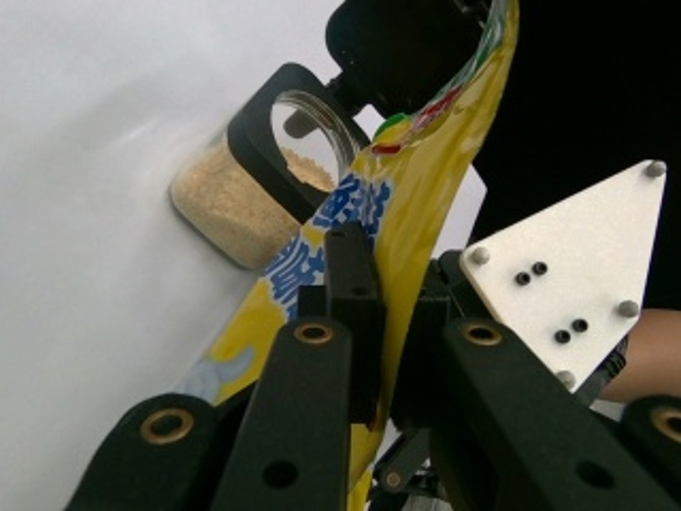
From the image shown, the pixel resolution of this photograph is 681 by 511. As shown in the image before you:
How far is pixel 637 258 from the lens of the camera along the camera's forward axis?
0.163 meters

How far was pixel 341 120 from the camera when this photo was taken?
253 mm

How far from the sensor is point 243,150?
0.204 meters

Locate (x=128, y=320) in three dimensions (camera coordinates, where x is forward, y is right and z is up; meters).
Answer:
(0.221, -0.104, -0.032)

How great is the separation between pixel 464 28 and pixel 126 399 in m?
0.240

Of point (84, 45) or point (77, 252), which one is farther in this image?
point (84, 45)

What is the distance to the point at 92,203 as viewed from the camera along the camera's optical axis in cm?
22.6

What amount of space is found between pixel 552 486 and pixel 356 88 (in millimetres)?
241

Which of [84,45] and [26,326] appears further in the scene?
[84,45]

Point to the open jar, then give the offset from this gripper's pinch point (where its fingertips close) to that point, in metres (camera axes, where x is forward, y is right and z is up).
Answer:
[245, 201], offset (0.120, -0.053, 0.029)

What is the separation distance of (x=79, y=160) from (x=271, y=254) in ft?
0.357

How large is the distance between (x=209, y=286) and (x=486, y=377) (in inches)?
8.47

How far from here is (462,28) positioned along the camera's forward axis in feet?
0.749

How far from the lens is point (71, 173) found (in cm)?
22.3

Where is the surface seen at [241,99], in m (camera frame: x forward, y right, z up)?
(0.319, -0.069, 0.109)

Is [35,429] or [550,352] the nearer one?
[550,352]

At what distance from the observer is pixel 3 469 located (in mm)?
171

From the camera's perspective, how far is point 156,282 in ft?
0.776
